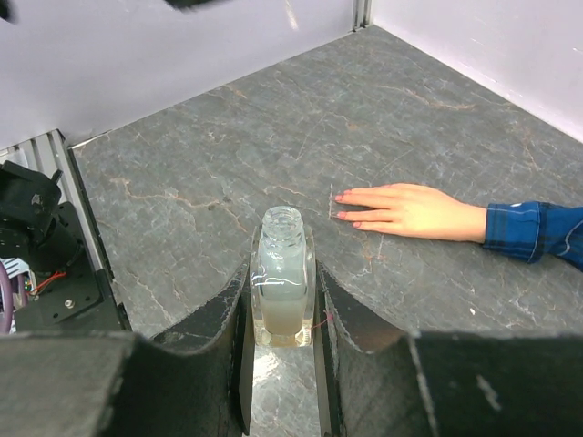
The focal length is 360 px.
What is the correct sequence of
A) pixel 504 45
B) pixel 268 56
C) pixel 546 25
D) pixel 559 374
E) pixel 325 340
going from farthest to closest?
pixel 268 56, pixel 504 45, pixel 546 25, pixel 325 340, pixel 559 374

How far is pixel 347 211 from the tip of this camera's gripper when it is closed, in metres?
0.37

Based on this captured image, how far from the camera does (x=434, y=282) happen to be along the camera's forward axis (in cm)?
43.3

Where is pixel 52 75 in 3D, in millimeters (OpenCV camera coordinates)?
(-413, -250, 612)

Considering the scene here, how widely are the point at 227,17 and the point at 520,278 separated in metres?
0.68

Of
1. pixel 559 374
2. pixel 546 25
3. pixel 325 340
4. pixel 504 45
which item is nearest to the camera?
pixel 559 374

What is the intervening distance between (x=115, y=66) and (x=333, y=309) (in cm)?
72.3

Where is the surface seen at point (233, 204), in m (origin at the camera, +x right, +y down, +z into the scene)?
(-0.084, -0.022, 0.531)

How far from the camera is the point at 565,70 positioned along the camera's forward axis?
55.1 cm

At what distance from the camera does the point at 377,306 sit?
422 mm

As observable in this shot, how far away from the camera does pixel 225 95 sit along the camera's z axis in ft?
2.29

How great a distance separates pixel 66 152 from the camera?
64.0cm

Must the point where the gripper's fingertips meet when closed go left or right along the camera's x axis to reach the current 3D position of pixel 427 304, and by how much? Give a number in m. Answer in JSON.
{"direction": "right", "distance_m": 0.164}

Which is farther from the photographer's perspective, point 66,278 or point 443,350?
point 66,278

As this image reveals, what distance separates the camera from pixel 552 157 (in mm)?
539

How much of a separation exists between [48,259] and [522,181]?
655mm

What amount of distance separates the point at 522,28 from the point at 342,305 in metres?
0.69

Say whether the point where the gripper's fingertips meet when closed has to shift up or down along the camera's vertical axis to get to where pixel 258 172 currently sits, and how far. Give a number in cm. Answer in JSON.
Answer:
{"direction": "up", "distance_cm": 9.5}

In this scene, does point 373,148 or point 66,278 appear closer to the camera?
point 66,278

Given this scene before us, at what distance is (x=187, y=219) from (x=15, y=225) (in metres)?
0.20

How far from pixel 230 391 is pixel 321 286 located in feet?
0.24

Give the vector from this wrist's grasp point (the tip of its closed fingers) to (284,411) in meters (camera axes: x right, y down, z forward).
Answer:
(-0.003, 0.174, 0.209)

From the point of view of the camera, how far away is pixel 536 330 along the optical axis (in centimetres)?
39.1

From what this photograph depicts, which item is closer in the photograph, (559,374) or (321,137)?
(559,374)

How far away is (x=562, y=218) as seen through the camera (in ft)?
1.29

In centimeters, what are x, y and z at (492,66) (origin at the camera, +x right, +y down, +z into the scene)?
(37.1, -28.1, 64.6)

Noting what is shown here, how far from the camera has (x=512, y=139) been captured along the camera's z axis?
56.6 centimetres
